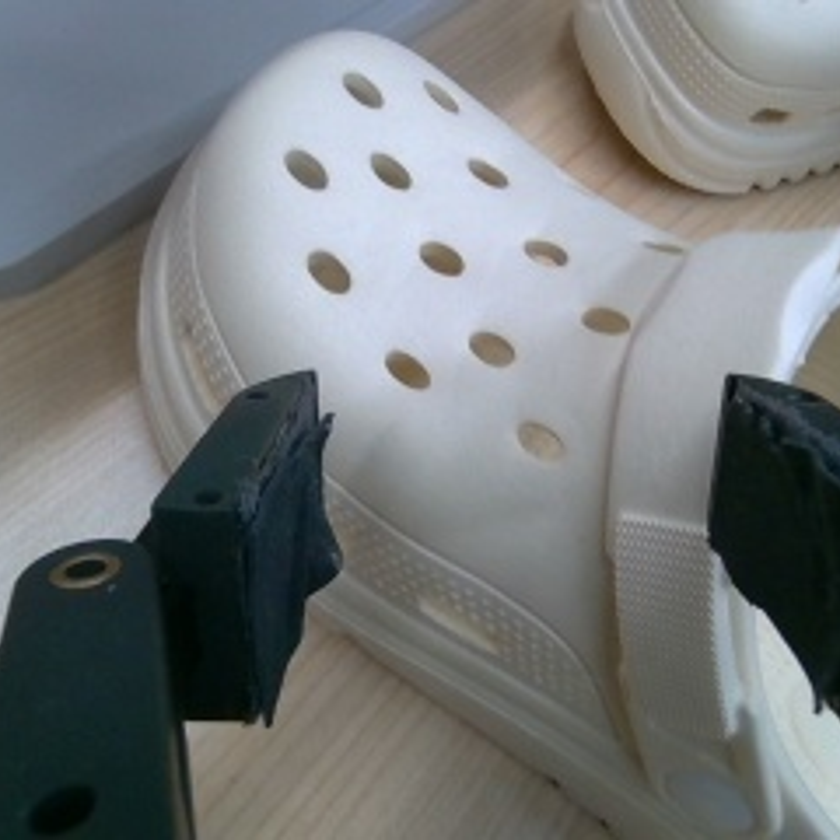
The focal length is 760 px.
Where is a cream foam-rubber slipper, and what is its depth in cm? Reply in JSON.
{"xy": [379, 253], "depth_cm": 14.8}
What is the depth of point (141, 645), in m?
0.061
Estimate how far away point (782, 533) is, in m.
0.084
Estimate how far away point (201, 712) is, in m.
0.077
